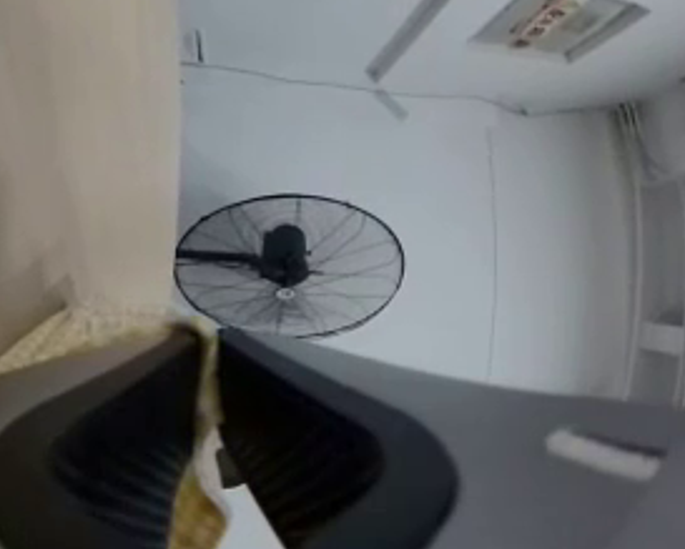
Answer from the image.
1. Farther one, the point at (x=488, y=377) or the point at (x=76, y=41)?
the point at (x=488, y=377)
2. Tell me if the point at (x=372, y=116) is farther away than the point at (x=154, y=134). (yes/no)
yes
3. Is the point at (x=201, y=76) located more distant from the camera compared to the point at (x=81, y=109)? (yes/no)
yes
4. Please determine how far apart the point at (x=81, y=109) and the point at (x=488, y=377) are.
about 2.08 m
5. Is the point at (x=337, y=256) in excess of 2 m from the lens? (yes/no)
no
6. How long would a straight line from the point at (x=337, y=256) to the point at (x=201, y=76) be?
about 0.95 m
